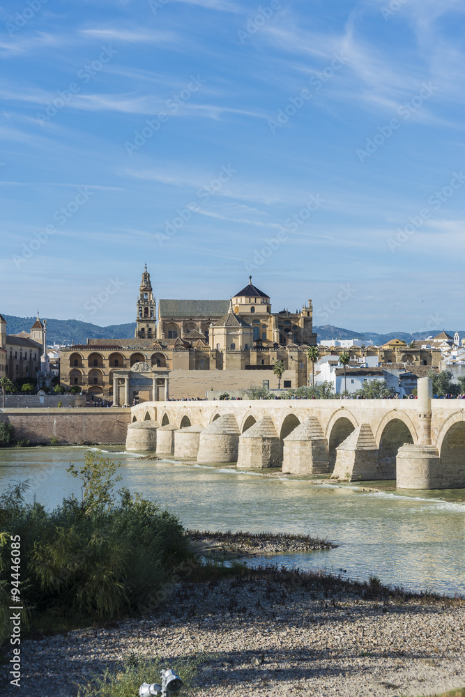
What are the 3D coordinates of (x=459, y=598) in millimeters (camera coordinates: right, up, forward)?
(4507, -4971, 15141)

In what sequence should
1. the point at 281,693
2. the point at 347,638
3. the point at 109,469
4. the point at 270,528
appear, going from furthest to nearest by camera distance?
the point at 270,528 > the point at 109,469 > the point at 347,638 > the point at 281,693

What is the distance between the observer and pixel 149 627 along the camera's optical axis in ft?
42.5

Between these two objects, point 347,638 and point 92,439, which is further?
point 92,439

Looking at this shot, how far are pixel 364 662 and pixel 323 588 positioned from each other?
12.3 feet

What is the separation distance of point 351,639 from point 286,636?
42.5 inches

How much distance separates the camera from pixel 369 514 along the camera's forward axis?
25141mm

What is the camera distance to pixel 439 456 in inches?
1161

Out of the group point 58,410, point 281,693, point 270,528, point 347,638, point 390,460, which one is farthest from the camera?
point 58,410

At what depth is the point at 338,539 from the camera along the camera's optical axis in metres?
21.5

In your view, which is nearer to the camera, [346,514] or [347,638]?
[347,638]

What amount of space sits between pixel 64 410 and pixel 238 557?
168ft

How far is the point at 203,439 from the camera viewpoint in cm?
4747

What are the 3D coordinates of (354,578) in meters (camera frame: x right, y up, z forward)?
(2.69, -5.06, 16.77)

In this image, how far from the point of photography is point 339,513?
84.4 ft

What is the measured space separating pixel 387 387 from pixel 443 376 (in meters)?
5.14

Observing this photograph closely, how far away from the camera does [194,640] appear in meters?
12.4

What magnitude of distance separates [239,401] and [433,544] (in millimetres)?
27352

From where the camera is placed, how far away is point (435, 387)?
2625 inches

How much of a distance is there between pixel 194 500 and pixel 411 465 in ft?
28.4

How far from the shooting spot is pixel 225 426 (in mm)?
47219

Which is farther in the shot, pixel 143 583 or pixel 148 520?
pixel 148 520

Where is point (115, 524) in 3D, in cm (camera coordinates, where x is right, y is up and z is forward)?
(-229, -345, 1490)
